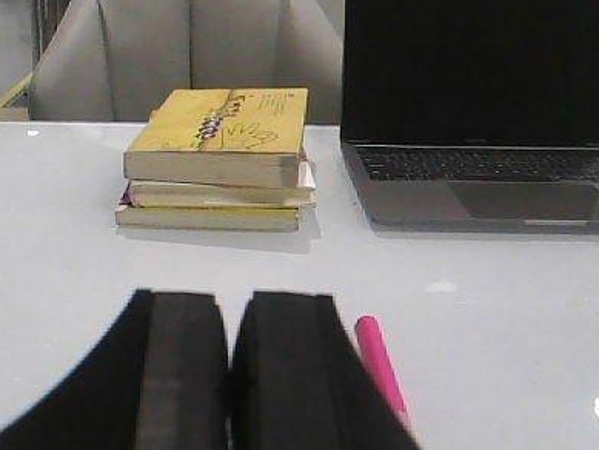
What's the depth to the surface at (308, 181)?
I'd estimate 0.642 m.
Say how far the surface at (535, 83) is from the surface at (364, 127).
Around 0.187 m, point to point.
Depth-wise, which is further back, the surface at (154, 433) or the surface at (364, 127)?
It would be the surface at (364, 127).
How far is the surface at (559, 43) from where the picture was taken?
0.825 m, roughly.
